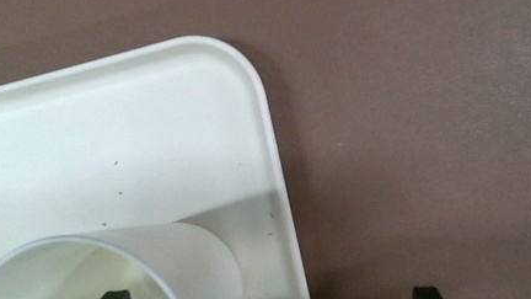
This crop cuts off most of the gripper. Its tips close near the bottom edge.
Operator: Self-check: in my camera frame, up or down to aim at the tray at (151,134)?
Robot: up
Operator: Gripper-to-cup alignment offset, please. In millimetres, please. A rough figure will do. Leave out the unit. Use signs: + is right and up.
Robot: (-28, 14)
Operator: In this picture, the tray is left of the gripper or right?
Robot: left
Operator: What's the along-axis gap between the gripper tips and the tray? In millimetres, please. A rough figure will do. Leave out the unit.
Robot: 62
